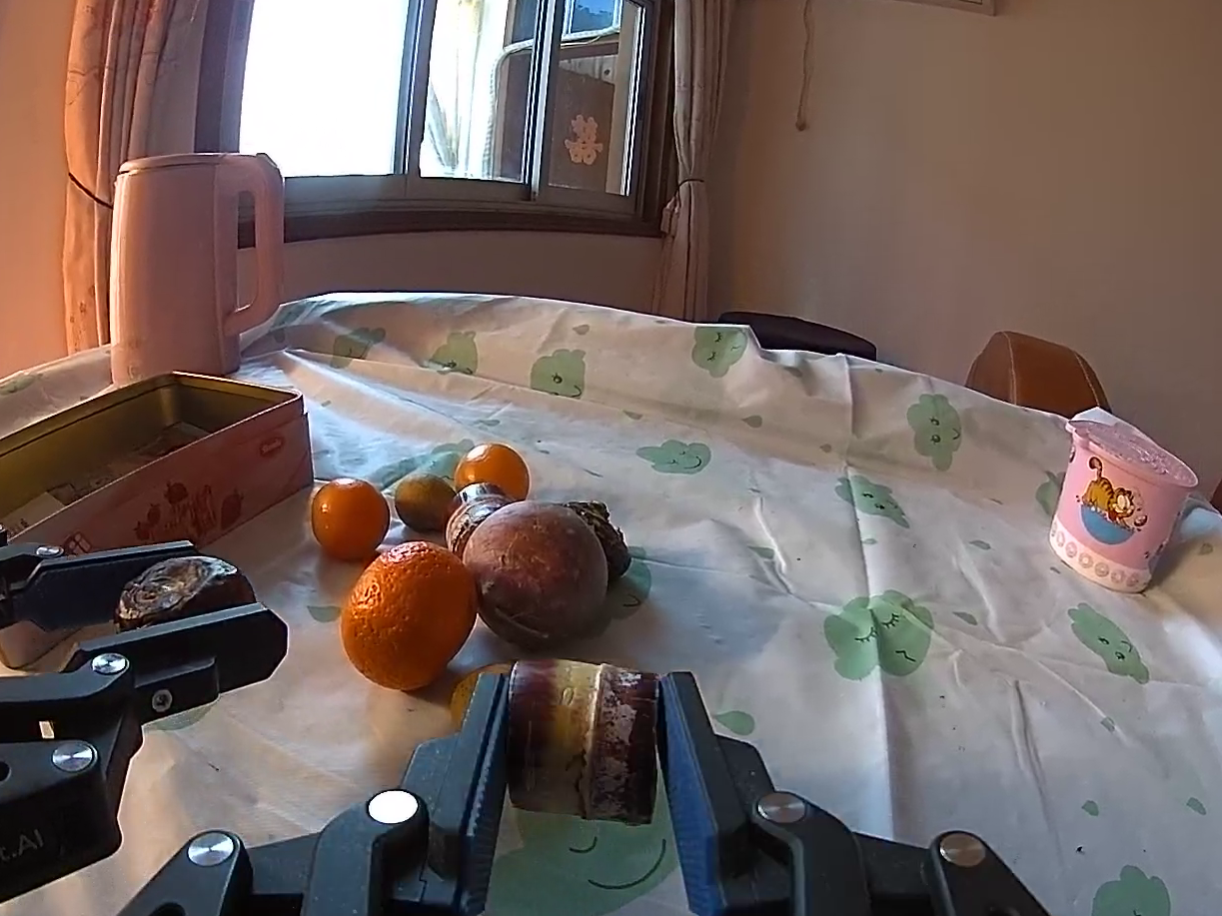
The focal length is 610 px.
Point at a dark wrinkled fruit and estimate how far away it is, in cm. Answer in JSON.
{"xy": [198, 583], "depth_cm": 12.3}
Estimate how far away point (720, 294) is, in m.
2.464
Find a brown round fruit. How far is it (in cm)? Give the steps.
Position in the image: (536, 560)
Edges: (516, 503), (559, 639)
Apparent span = sqrt((559 - 516)^2 + (639 - 503)^2) = 143 px
Actual span: about 4.7 cm
Distance = focal length * actual span / apparent span = 610 * 4.7 / 143 = 20.0 cm
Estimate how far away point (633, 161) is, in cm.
205.2
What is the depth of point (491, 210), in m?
1.577
